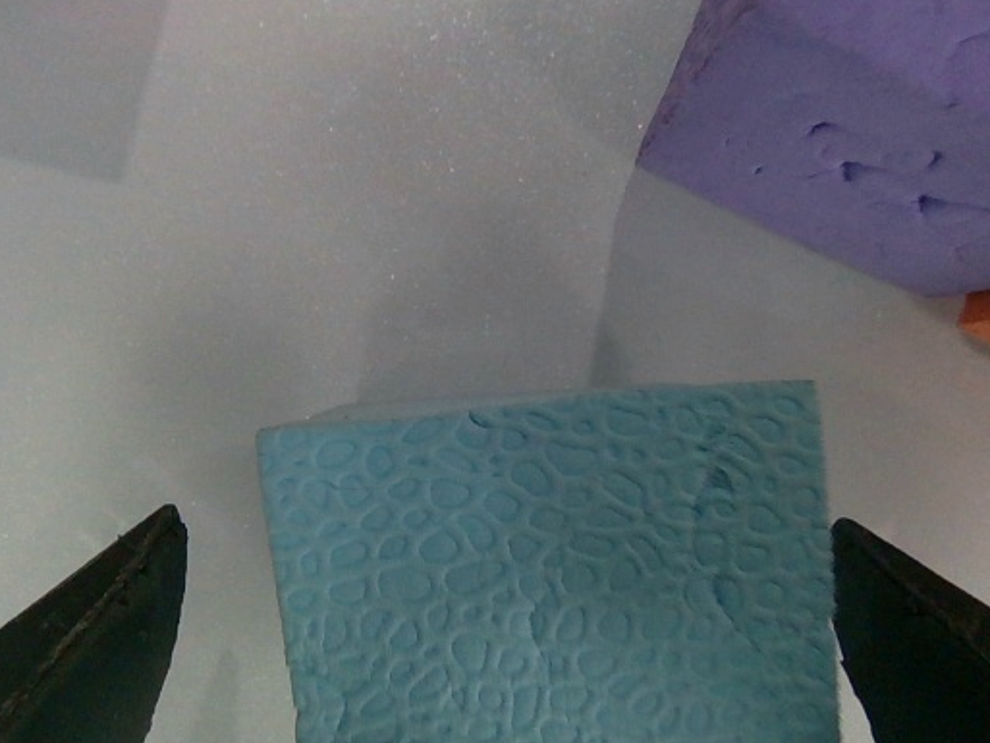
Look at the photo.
find the forward offset of the purple cube @ (875,70) from the fingertips along the tool axis -> roughly 6 mm
What is the two-direction offset between the gripper axis and the purple cube @ (875,70)? -> right by 36 mm, up by 57 mm
Compute the lateral displacement of the speckled blue block @ (556,593) from the center of the fingertips. -> right by 4 mm
